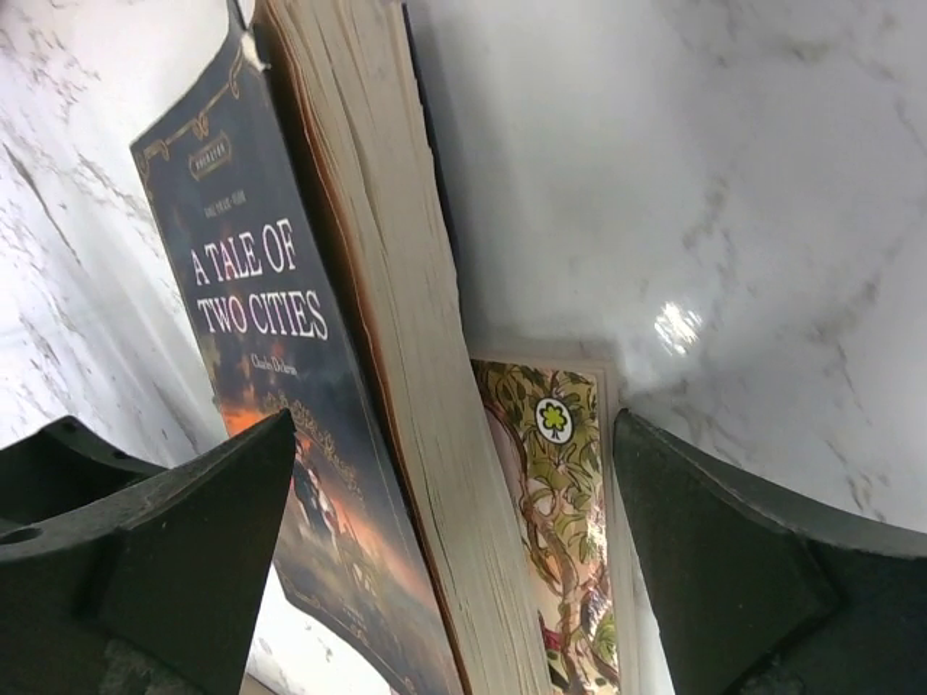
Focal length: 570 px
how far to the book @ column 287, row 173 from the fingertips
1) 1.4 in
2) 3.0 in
2
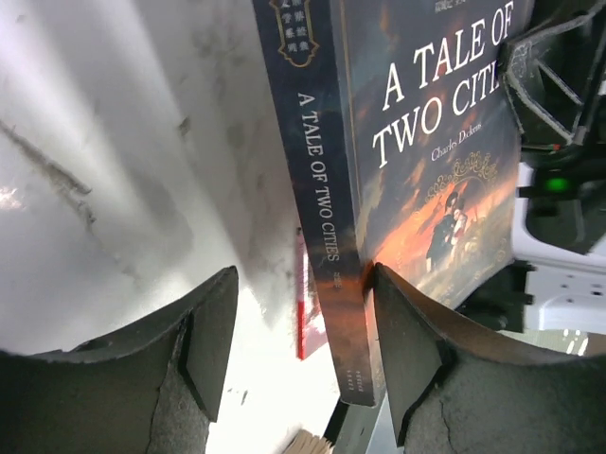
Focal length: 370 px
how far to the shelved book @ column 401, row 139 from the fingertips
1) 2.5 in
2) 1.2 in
1
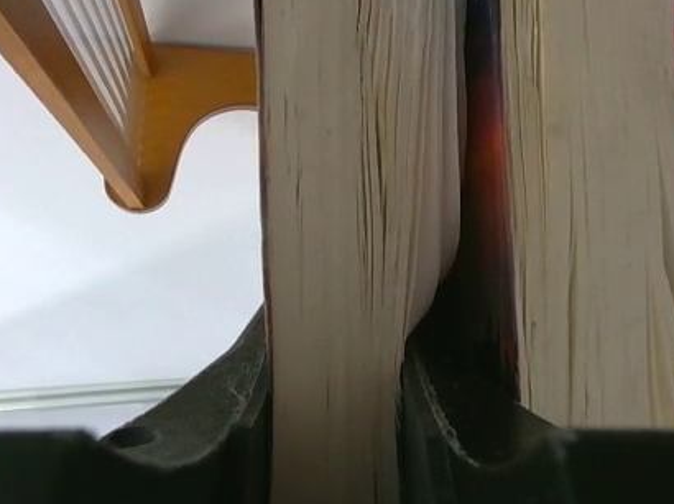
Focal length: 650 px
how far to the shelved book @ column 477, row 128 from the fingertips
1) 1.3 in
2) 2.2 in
2
